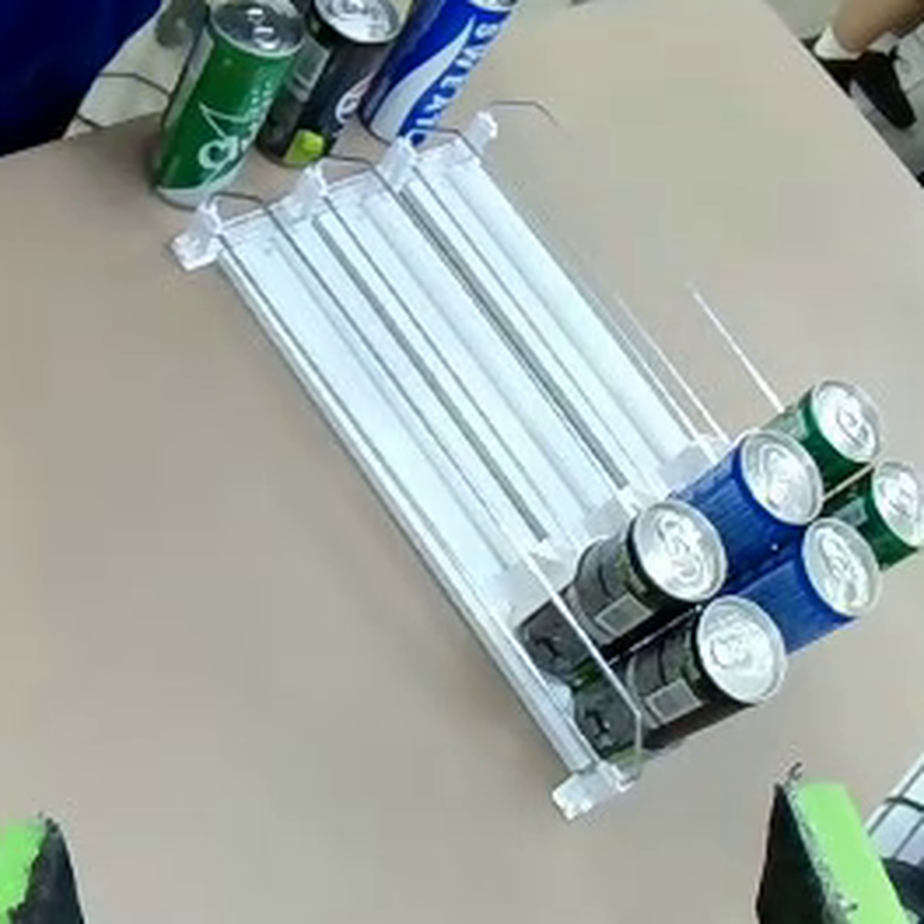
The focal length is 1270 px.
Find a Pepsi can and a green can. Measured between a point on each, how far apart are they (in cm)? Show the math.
Pepsi can: pixel (761, 495), depth ≈ 58.7 cm
Green can: pixel (246, 40), depth ≈ 60.9 cm
Gap in the image plane ≈ 33.7 cm
Depth gap = 60.9 - 58.7 = 2.2 cm
Distance = √(gap in the image plane² + depth gap²) = √(33.7² + 2.2²) = 33.8 cm
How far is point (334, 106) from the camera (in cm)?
72.0
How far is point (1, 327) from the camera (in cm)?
63.1
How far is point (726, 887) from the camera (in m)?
0.65
